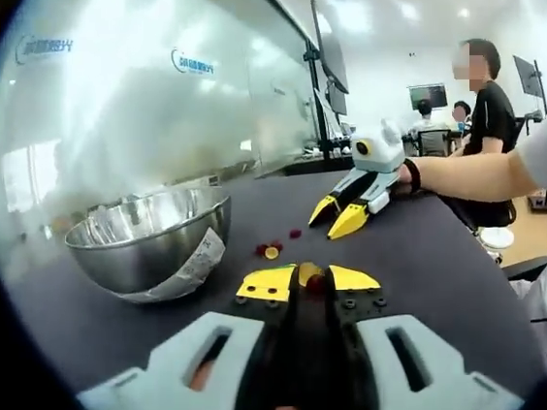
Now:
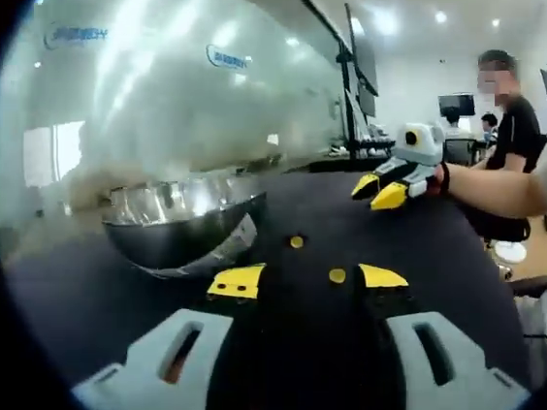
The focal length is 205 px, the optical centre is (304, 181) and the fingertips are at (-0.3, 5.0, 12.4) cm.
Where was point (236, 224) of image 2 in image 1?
[200, 239]
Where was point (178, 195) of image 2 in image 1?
[144, 211]
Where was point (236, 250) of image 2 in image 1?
[203, 268]
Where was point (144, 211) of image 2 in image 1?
[112, 231]
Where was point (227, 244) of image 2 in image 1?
[192, 262]
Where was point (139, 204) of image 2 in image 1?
[106, 223]
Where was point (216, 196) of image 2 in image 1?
[183, 209]
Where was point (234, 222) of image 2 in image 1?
[198, 237]
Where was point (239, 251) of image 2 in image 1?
[206, 269]
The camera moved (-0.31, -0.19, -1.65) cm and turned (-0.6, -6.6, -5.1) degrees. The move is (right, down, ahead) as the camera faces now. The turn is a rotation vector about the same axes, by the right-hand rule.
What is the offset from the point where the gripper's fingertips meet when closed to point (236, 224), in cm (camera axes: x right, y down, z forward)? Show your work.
Same point in image 1: (200, 239)
Lens distortion: noticeable, but triangulation still works here
With the camera's turn undone = (200, 239) rotated by (0.6, 6.6, 5.1) degrees = (224, 226)
Shift in x = 224 - 236 = -12 px
Pixels from centre = 224 - 304 = -80 px
Depth = (focal length * move right - pixels from centre * move ahead) / shift = (205 * (-0.31) - (-80) * (-1.65)) / (-12) = (-63.55 - 132) / (-12) = -195.55 / (-12) = 16.3 cm
Right of the camera ~ -5.7 cm
Down from the camera ~ 3.6 cm
Offset = (right, down, depth) - fingertips = (-5.7, 3.6, 16.3) - (-0.3, 5.0, 12.4) = (-5.4, -1.4, 3.9) cm
If I closed now, would that point be between the fingertips? no
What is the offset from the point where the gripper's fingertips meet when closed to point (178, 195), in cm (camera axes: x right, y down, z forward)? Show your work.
Same point in image 1: (144, 211)
Lens distortion: too large to triangulate
Depth ~ 24.6 cm
Right of the camera ~ -17.4 cm
Down from the camera ~ 1.9 cm
Offset = (right, down, depth) - fingertips = (-17.4, 1.9, 24.6) - (-0.3, 5.0, 12.4) = (-17.1, -3.1, 12.2) cm
If I closed now, would that point be between the fingertips? no
